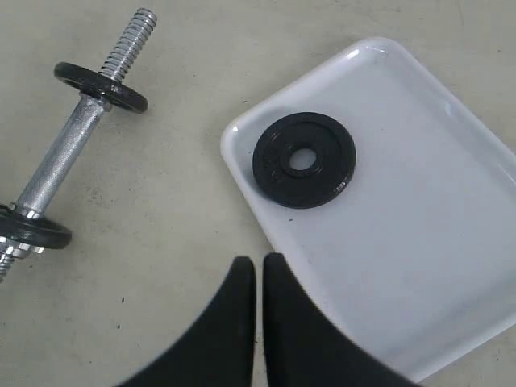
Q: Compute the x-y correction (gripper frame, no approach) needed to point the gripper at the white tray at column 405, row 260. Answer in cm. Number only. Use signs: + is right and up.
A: 11.7, -9.5
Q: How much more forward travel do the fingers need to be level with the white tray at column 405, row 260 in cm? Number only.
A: 16.2
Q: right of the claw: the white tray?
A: Yes.
